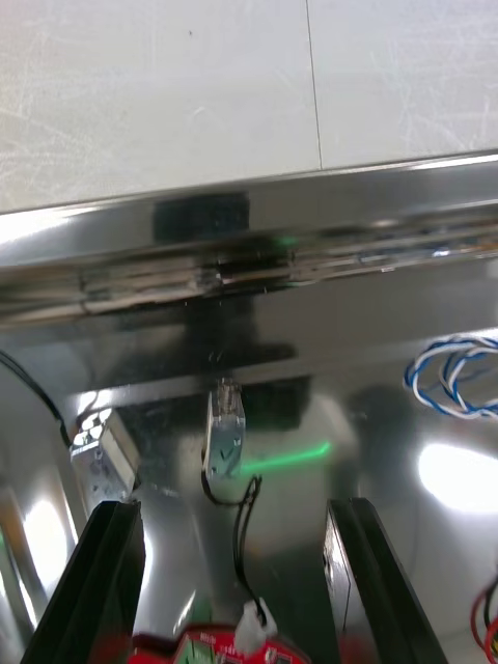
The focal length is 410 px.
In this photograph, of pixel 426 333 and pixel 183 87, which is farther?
pixel 426 333

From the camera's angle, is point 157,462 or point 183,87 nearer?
point 183,87

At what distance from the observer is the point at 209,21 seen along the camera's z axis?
106 mm

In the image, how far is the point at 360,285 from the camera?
125mm

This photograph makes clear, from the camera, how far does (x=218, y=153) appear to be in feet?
0.372

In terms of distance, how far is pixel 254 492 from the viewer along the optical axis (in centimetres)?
13.8

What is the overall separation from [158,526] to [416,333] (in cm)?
10.7

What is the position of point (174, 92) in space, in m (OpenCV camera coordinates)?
(-0.017, -0.062, 0.109)

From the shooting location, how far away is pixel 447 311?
0.129 metres

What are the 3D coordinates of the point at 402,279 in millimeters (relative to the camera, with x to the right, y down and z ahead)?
(50, -13, 125)

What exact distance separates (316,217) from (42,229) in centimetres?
5.9

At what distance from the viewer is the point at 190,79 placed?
0.108 m

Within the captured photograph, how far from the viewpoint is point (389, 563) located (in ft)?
0.258

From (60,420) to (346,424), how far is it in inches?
3.60

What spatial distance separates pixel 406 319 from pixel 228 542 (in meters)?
0.097

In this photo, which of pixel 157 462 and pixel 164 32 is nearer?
pixel 164 32

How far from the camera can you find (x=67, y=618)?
0.069 meters
